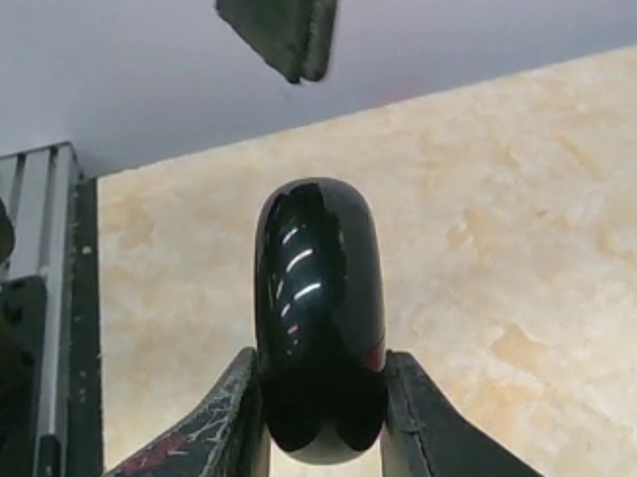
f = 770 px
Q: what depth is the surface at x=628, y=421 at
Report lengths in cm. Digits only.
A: 38.6
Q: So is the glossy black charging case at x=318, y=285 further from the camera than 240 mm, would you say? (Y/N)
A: N
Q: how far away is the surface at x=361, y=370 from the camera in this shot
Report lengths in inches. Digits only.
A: 4.6
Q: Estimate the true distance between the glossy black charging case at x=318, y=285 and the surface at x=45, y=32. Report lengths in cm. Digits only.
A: 63.0
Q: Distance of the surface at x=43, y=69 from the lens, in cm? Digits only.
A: 68.9
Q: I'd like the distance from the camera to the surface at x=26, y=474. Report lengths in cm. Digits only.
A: 41.4
